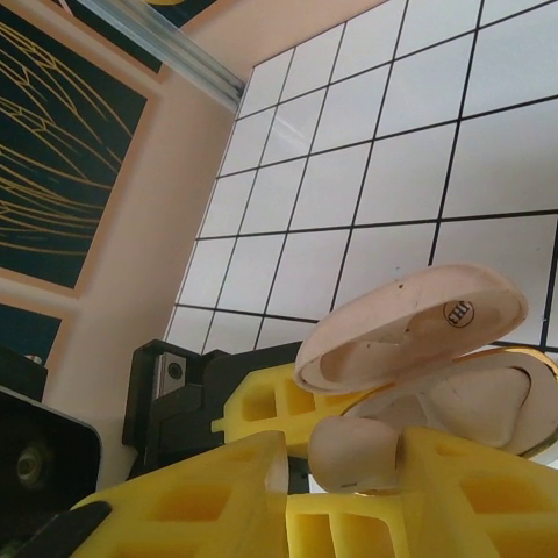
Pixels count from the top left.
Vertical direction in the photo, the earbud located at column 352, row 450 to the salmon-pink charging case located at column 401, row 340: up.
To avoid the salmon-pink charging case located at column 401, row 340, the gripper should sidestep left.
